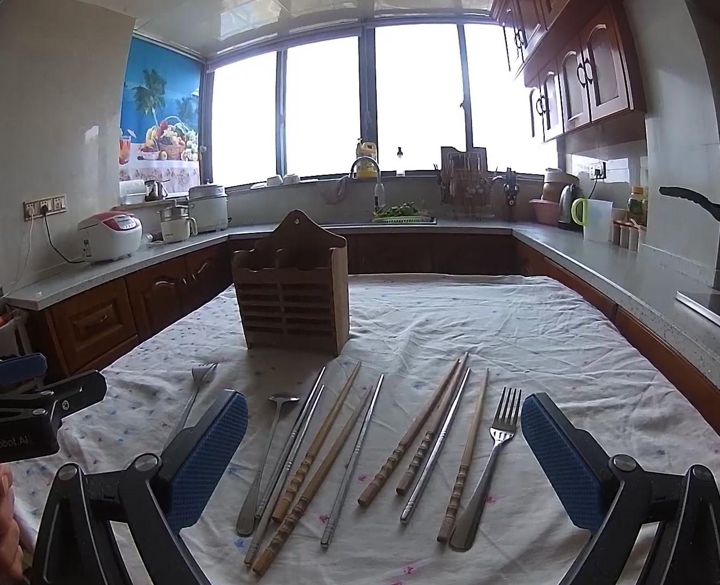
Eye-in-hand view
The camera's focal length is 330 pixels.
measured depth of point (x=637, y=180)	0.961 metres
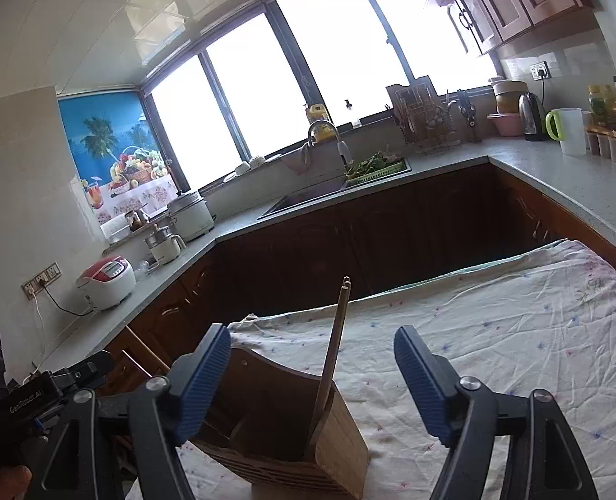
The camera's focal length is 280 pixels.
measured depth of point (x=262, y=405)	0.216 metres
